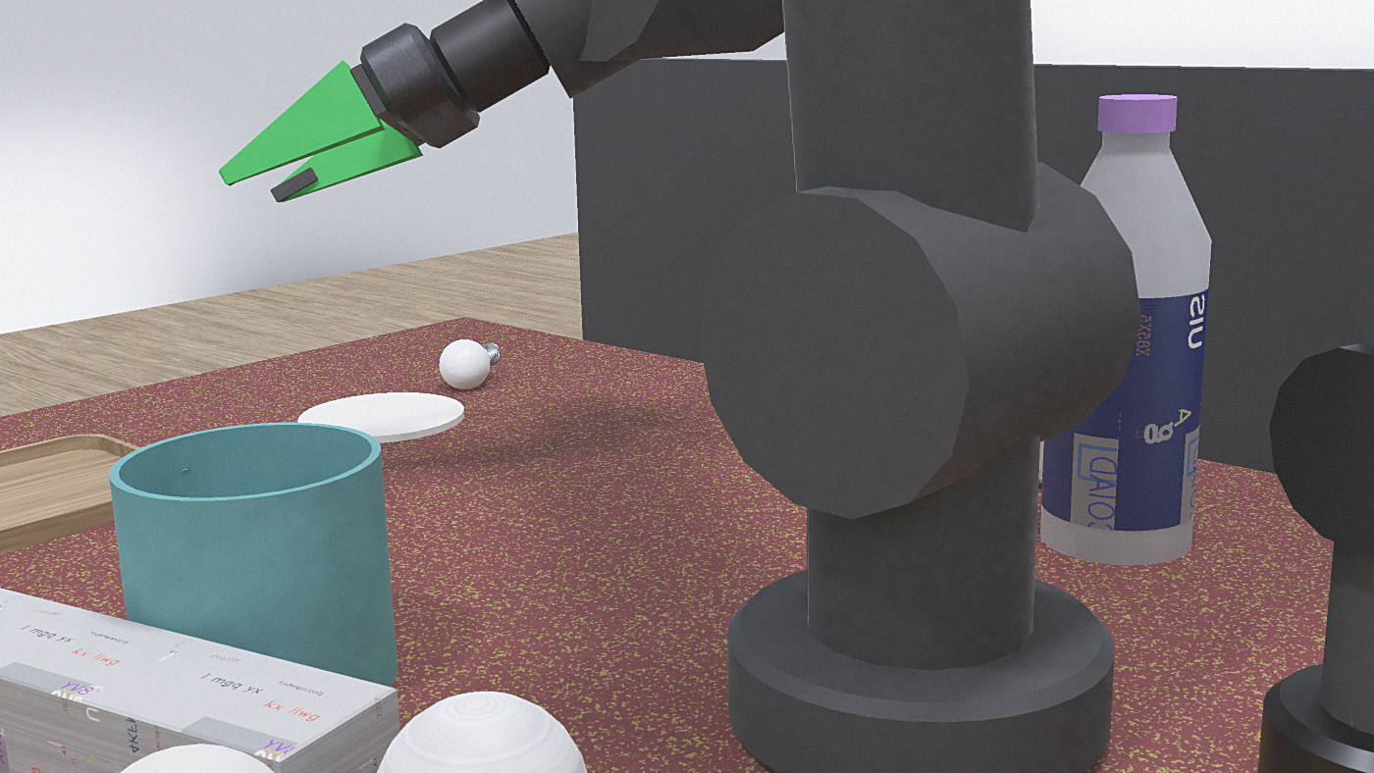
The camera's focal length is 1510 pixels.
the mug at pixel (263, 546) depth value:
477 mm
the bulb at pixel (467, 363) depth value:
910 mm
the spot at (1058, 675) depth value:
446 mm
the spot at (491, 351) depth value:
941 mm
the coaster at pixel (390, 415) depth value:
858 mm
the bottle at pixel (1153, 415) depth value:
607 mm
